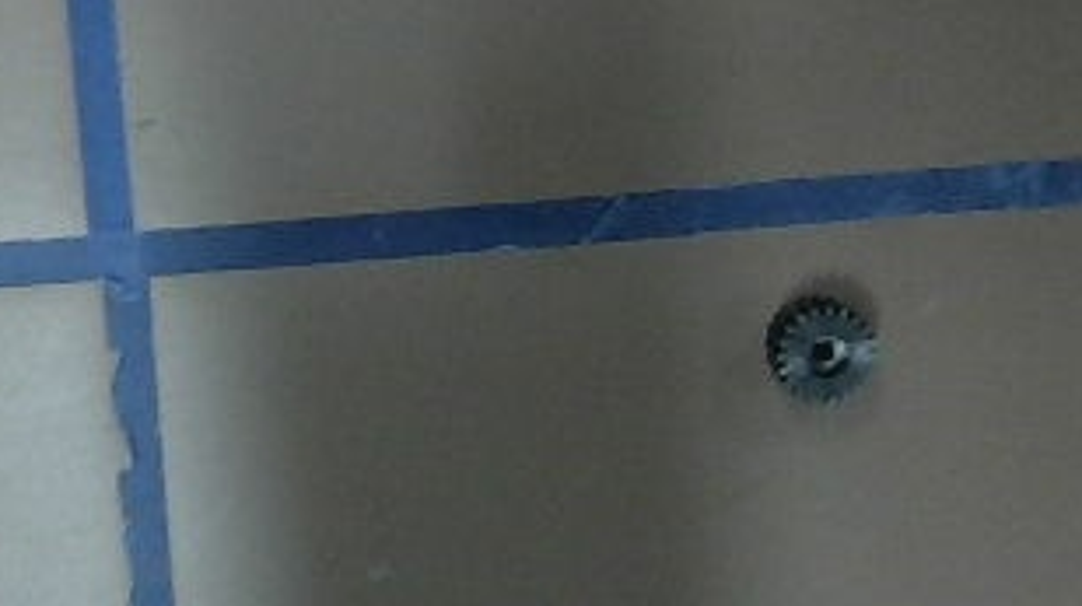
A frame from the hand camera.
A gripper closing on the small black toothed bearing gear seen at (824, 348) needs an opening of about 24 mm.
